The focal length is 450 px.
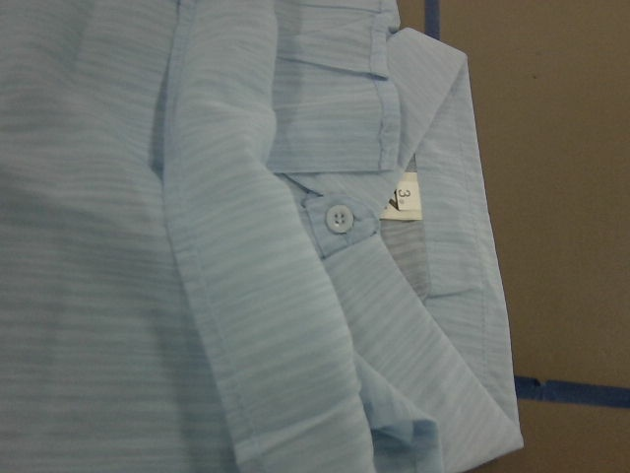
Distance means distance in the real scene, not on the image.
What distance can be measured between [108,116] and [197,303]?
8.5cm

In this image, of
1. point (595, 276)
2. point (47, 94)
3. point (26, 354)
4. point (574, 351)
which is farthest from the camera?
point (595, 276)

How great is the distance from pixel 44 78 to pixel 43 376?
0.113 m

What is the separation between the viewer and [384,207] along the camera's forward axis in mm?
212

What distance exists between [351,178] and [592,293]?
0.475 feet

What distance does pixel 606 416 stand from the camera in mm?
218

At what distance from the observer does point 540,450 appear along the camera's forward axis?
0.201 meters

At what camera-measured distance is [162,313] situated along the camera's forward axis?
0.518 feet

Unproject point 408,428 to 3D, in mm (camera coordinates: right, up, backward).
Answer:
(33, -70, -164)

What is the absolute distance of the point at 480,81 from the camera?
0.864 ft

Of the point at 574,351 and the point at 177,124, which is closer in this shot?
the point at 177,124

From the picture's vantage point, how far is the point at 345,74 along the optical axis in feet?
0.752

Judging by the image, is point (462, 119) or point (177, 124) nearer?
point (177, 124)

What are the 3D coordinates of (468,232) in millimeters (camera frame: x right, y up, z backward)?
(74, 1, -223)

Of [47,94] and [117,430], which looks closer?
[117,430]

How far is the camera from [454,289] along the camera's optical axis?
0.208 m

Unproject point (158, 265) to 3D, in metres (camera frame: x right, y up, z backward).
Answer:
(-0.055, -0.011, -0.159)

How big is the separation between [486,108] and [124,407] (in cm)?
23.1

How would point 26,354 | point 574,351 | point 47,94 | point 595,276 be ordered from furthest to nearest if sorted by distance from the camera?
point 595,276 → point 574,351 → point 47,94 → point 26,354

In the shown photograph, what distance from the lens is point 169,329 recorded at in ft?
0.516

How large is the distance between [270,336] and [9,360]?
8.1cm

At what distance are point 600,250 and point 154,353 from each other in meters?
0.237

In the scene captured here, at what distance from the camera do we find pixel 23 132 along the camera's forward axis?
0.550 ft
